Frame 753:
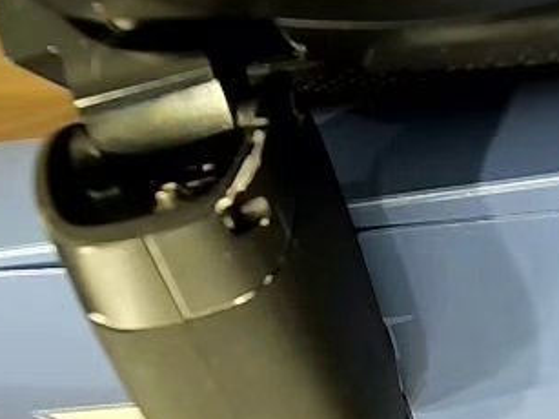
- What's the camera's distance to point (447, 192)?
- 8.0 centimetres
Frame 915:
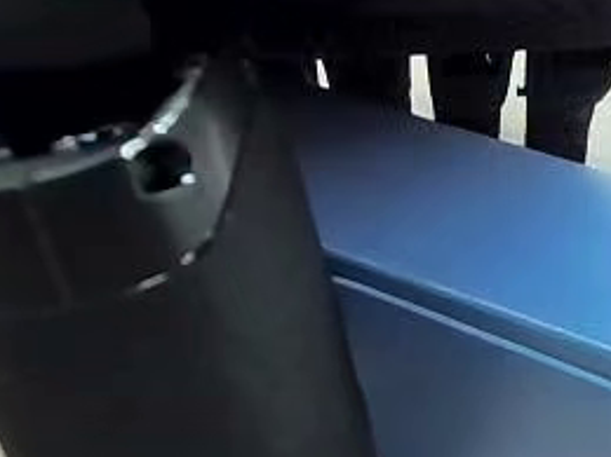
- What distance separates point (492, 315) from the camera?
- 7.5 centimetres
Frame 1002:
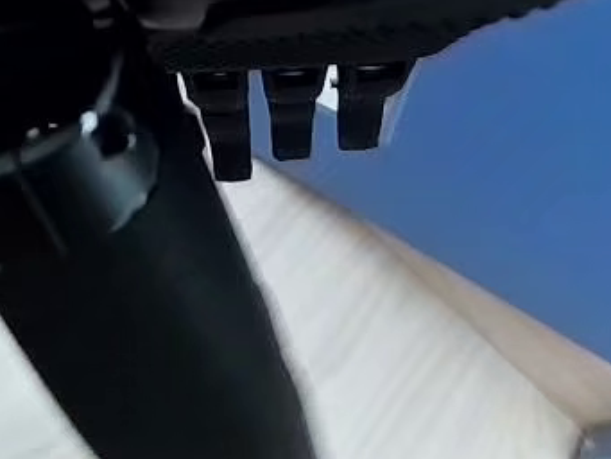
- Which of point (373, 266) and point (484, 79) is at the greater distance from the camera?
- Point (373, 266)
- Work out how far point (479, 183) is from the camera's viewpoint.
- 32.9 centimetres
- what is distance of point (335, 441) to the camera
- 32.3 centimetres
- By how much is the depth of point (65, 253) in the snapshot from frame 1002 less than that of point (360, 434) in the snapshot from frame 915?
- 2.2 centimetres
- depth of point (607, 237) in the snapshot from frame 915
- 8.0 centimetres
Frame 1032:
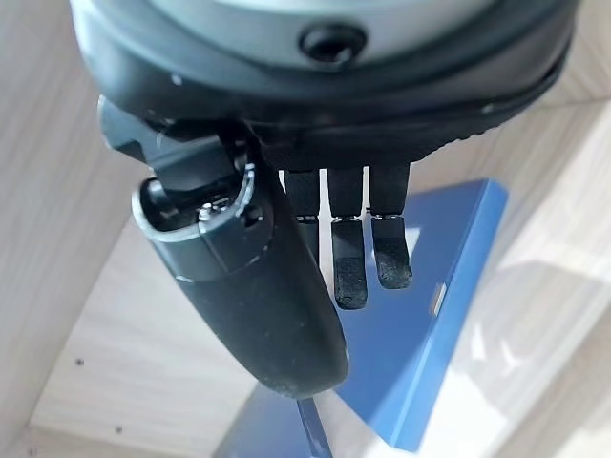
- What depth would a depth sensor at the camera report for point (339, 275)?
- 14.5 centimetres
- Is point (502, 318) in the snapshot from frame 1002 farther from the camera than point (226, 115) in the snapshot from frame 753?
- Yep
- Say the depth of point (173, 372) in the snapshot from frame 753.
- 6.8 centimetres
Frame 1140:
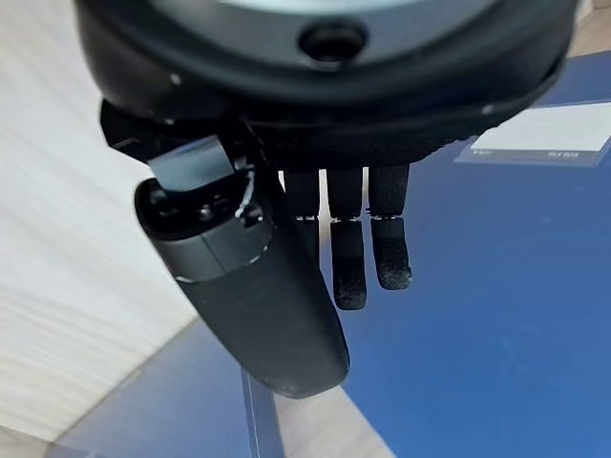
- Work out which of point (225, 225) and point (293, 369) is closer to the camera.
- Point (225, 225)
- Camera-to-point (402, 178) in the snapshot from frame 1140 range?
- 12.8 centimetres
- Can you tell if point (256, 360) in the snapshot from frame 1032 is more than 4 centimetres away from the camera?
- Yep
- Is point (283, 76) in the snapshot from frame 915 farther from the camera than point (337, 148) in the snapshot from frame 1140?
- Yep
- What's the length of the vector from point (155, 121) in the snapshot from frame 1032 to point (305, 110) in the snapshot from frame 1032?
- 2.9 centimetres
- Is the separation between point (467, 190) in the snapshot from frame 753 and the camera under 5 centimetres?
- Nope
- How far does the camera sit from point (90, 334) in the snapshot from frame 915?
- 6.3 centimetres
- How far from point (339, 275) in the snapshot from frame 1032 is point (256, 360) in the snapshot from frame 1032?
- 7.8 centimetres
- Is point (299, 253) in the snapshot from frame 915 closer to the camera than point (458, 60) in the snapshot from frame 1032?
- Nope
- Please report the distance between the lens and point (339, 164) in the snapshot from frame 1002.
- 37.0 centimetres
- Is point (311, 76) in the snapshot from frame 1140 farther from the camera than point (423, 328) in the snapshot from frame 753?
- Nope
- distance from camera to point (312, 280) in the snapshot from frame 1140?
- 7.4 centimetres
